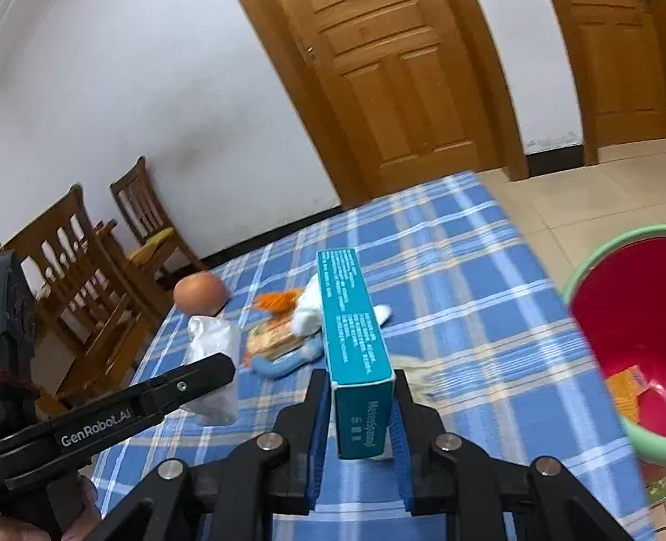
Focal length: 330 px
**Can you measure the surface at (x=212, y=339) to the surface at (x=445, y=21)? I need it in m. Just the number.**
1.77

**Is the surface at (x=519, y=398) set back farther from the camera than the surface at (x=292, y=200)? Return a boolean.**
False

**what depth is the surface at (x=181, y=204) at
I need it in m. Just the number.**
1.86

**depth of the surface at (x=534, y=482)
I need it in m. Just the number.**
0.05

**How far off is the surface at (x=181, y=204) from the surface at (x=231, y=29)? I need it in m. Just the number.**
1.06

